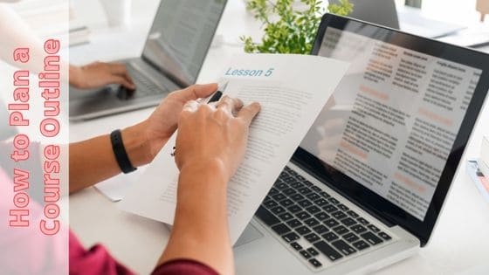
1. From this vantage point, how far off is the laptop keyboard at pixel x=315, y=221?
About 90.8 cm.
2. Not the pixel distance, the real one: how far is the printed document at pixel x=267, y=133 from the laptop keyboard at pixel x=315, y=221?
About 11.1 cm.
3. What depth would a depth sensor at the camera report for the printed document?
About 92.0 cm.
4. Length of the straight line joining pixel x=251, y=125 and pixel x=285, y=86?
About 6.1 cm.
